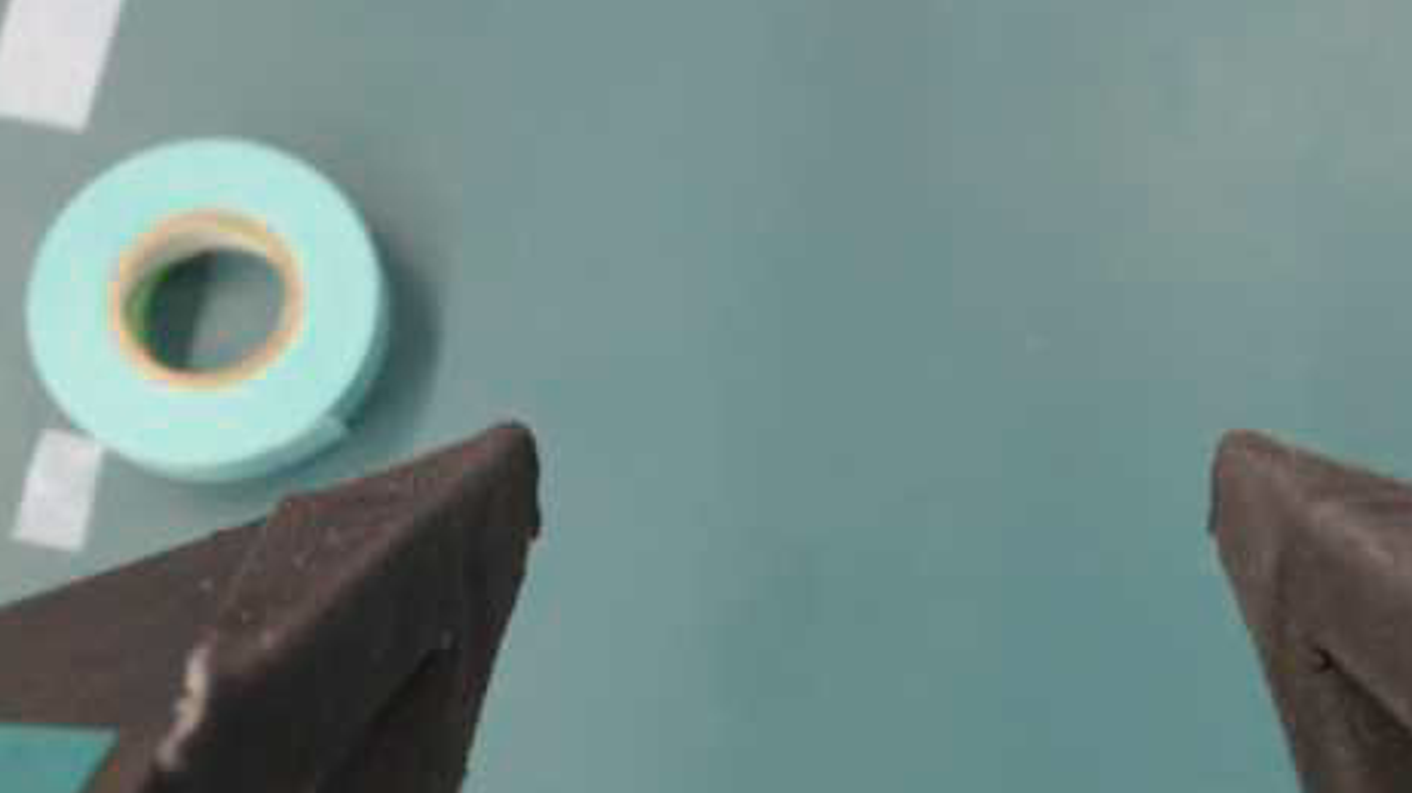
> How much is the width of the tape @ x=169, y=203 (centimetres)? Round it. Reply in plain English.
The span of the tape @ x=169, y=203 from edge to edge is 6 cm.
